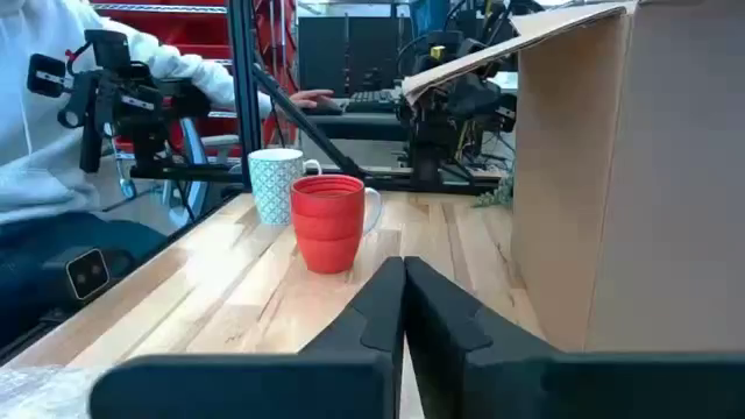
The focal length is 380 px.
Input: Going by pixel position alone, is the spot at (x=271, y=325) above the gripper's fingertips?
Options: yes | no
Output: no
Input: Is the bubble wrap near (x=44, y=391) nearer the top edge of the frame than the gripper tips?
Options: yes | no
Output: no
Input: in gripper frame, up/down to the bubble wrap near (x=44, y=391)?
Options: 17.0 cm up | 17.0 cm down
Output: 17.0 cm down
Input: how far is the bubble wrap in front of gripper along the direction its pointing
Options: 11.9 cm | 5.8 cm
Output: 11.9 cm
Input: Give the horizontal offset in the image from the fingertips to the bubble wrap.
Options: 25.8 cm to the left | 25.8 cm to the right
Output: 25.8 cm to the left
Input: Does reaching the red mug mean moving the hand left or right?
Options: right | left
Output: left
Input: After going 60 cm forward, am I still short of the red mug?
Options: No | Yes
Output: No
